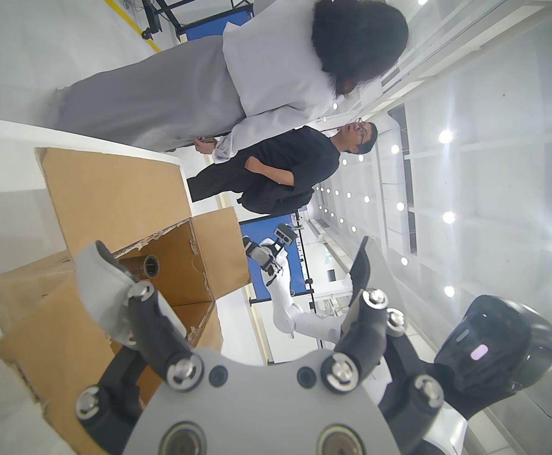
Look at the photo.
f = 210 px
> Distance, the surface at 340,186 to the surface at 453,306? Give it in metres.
Close to 4.597 metres.
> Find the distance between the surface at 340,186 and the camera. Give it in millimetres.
Somewhere near 7172 millimetres.
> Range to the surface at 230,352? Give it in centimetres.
About 243.8 centimetres.
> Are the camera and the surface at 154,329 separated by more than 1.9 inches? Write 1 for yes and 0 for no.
1
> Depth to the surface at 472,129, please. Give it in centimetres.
Depth: 355.6 centimetres.
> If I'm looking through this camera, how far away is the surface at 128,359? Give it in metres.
About 0.078 metres.
